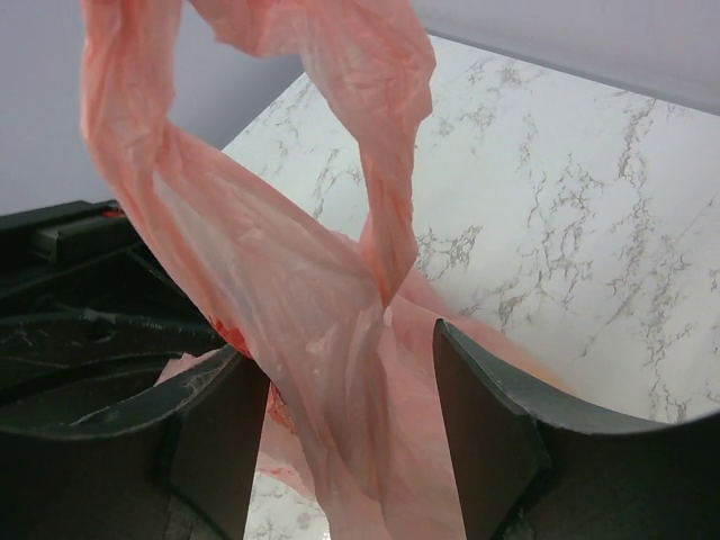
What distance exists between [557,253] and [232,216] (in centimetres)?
37.4

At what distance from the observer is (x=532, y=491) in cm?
6.8

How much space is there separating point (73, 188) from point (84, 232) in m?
0.60

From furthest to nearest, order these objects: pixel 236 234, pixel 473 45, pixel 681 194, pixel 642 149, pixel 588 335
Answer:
pixel 473 45 > pixel 642 149 > pixel 681 194 > pixel 588 335 > pixel 236 234

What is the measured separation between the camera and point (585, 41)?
48.3cm

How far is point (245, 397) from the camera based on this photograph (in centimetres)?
11.3

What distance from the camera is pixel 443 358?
137 mm

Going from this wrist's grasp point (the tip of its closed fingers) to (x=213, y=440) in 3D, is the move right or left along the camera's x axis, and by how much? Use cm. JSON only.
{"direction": "left", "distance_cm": 2.8}

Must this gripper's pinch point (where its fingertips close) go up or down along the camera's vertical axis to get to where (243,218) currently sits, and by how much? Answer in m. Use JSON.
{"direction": "up", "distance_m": 0.033}

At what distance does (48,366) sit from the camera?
132 mm

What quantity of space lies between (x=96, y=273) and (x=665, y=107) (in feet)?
1.70

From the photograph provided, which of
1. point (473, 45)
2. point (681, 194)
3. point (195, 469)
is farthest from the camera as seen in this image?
point (473, 45)

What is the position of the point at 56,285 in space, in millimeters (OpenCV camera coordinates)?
(-98, 5, 142)

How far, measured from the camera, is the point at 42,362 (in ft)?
0.43

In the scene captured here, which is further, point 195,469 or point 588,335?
point 588,335

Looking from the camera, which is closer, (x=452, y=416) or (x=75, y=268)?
(x=452, y=416)

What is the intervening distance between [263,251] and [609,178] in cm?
42.3

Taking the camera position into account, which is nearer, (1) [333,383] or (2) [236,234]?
(2) [236,234]

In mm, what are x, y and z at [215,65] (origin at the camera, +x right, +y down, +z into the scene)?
(-223, -321, 683)

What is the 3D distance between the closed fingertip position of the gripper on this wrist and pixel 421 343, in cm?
22.8

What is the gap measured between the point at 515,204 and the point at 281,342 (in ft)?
1.28

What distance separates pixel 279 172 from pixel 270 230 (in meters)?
0.53

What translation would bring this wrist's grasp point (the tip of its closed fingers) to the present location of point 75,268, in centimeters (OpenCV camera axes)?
(-9.5, -2.2, 0.1)

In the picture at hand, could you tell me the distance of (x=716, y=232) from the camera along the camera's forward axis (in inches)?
14.35

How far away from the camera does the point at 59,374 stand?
135mm

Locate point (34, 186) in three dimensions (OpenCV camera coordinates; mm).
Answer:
(-459, -120, 617)

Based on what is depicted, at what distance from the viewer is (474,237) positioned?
45.0cm
